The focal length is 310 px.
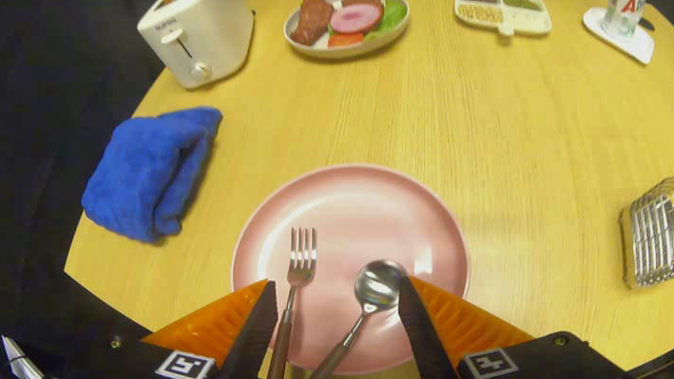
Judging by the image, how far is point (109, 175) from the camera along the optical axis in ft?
1.012

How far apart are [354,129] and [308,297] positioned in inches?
8.18

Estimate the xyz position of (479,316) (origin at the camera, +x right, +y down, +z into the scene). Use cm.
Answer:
(5.7, 6.2, 10.5)

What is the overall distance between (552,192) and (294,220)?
0.252 meters

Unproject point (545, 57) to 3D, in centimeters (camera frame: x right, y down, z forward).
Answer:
(29.4, -20.1, 31.5)

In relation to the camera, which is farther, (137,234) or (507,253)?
(137,234)

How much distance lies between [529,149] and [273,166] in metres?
0.278

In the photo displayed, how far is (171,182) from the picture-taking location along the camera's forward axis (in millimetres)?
307

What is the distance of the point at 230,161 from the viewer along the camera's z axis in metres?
0.357

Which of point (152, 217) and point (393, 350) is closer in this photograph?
point (393, 350)

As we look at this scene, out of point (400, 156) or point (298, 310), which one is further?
point (400, 156)

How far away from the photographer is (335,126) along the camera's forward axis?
0.344 meters

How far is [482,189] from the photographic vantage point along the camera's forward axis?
0.264m

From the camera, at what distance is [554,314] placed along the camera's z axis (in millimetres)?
188

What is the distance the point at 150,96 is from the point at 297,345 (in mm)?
545

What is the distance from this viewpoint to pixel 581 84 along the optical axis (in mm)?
281

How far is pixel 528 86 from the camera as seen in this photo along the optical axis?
303mm
